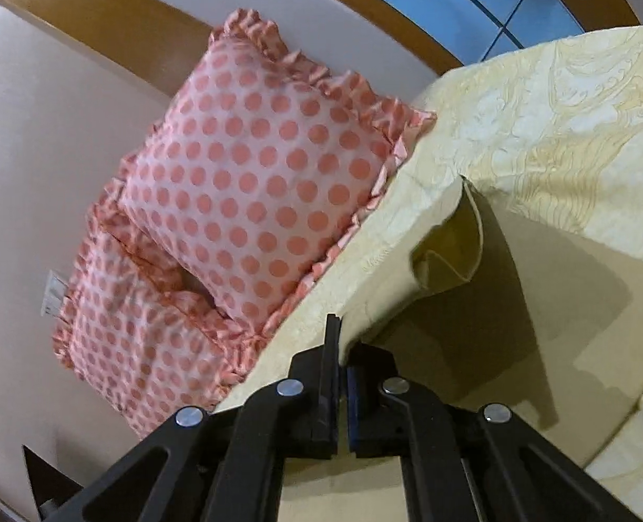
> How far into the scene is the point at (594, 284), counting from the camera (centimetres)?
~9.7 cm.
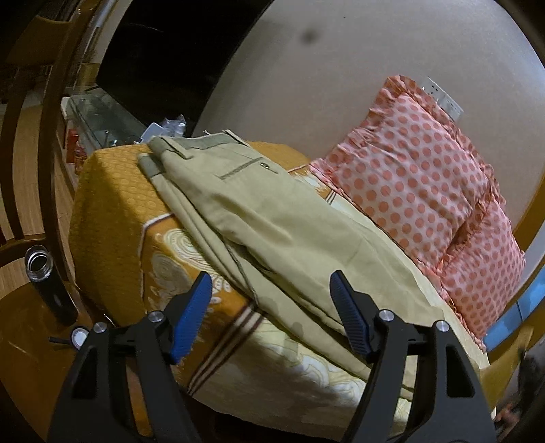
> How far into the scene is the point at (355, 134), counting from the camera (centimetres)?
~54.2 cm.
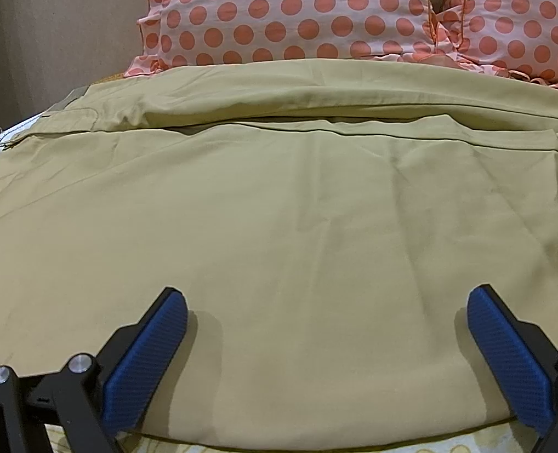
> How far into the scene is the point at (339, 147), counting from the camera (centimetres)?
~20.0 cm.
